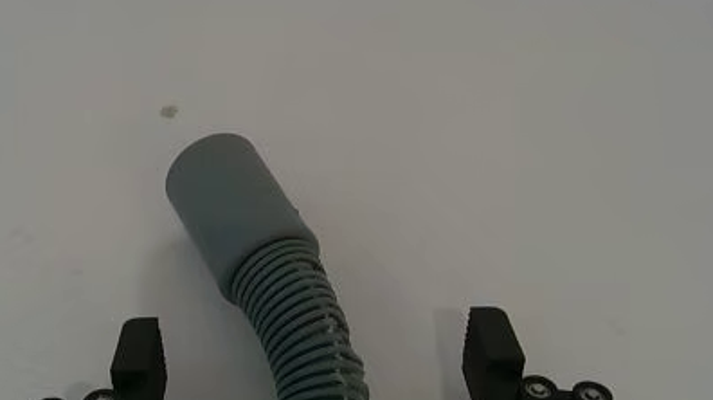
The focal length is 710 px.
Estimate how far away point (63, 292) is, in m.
0.186
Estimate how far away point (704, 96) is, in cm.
22.1
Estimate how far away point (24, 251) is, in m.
0.193
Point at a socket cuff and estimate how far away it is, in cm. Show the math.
Position in the image: (222, 190)
Edge pixels: (190, 234), (277, 184)
Apparent size = sqrt((277 - 190)^2 + (234 - 184)^2) = 100 px
True size: about 2.5 cm
Distance from the camera = focal length * true size / apparent size = 710 * 2.5 / 100 = 17.8 cm
